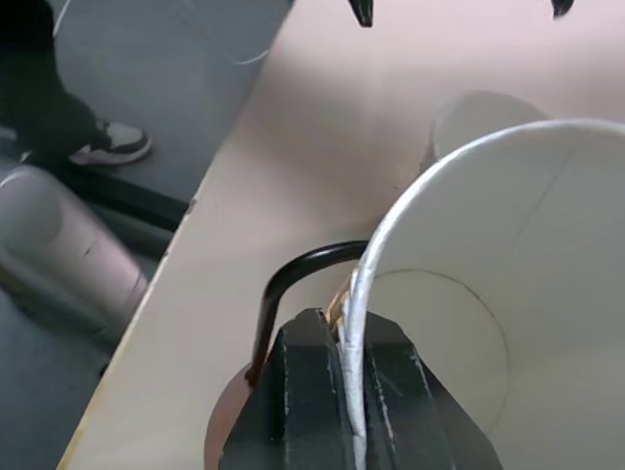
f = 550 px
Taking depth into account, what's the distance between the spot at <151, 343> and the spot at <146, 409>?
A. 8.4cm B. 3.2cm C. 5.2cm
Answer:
B. 3.2cm
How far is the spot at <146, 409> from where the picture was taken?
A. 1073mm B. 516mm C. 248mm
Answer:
C. 248mm
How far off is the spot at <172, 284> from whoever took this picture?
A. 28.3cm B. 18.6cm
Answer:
A. 28.3cm
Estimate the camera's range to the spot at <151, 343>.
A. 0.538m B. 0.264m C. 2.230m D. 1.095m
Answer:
B. 0.264m
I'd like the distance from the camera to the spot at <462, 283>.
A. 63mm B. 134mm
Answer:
B. 134mm
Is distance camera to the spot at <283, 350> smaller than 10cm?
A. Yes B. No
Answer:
A. Yes
